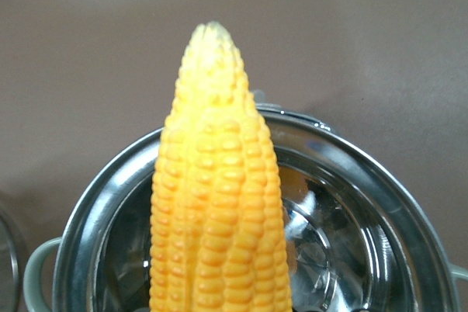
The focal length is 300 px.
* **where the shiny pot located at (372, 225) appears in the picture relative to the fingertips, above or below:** above
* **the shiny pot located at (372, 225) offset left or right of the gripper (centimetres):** 8 to the right
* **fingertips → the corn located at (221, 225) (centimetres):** 9
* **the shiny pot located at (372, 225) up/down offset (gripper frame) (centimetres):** 3 up
